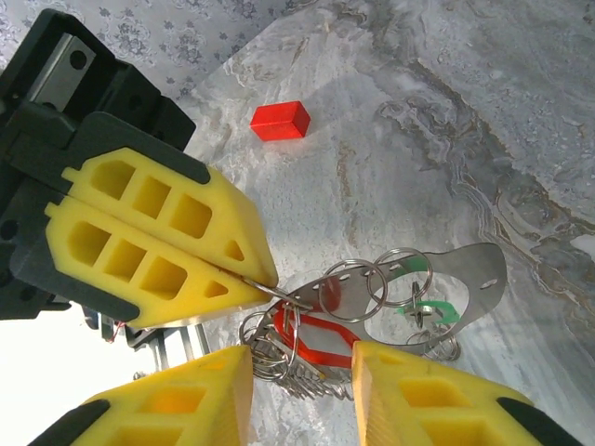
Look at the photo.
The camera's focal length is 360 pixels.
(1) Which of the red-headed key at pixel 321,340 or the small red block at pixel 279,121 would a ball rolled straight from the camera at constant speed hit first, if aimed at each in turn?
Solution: the red-headed key
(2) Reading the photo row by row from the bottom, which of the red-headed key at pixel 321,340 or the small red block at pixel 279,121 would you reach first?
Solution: the red-headed key
